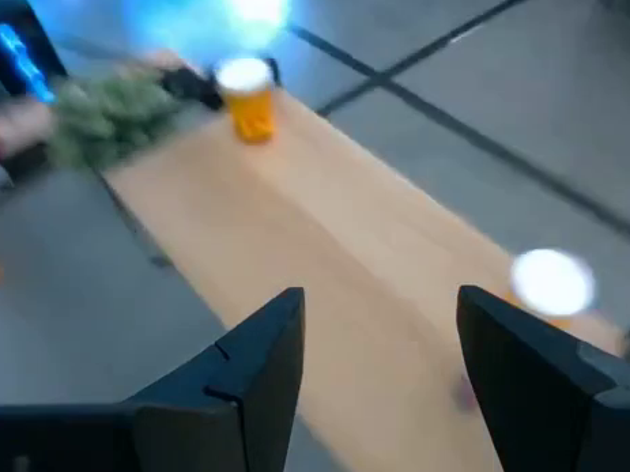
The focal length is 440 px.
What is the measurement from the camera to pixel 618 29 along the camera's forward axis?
2257 mm

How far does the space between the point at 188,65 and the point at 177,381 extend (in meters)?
0.724

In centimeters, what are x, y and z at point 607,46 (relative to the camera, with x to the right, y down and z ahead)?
(151.2, -97.8, 216.7)

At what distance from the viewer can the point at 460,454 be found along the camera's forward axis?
0.831 feet

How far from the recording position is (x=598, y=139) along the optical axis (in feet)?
5.864

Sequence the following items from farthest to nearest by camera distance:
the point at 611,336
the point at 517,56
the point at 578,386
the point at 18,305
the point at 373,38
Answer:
1. the point at 373,38
2. the point at 517,56
3. the point at 18,305
4. the point at 611,336
5. the point at 578,386

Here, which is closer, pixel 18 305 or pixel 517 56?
pixel 18 305

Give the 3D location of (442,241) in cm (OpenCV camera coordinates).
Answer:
(10.1, 0.4, 34.3)

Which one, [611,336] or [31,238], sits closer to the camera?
[611,336]

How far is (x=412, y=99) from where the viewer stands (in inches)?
79.88

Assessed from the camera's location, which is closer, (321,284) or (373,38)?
(321,284)

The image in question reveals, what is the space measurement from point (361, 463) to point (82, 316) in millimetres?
370

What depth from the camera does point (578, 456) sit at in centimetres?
6.0

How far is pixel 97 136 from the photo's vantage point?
500mm

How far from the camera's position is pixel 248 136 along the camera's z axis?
0.420 meters

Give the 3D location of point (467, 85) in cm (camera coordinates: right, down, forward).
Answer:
(72.8, -72.0, 206.4)

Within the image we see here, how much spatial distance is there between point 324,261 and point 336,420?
0.117 m

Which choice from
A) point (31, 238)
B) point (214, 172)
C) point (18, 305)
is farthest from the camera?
point (31, 238)

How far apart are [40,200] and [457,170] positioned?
148.5 centimetres

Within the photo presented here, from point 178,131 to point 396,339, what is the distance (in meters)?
0.397

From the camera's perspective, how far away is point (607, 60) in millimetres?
2107

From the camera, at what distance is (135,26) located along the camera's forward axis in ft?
8.408

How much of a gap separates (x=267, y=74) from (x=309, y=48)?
2.130 m
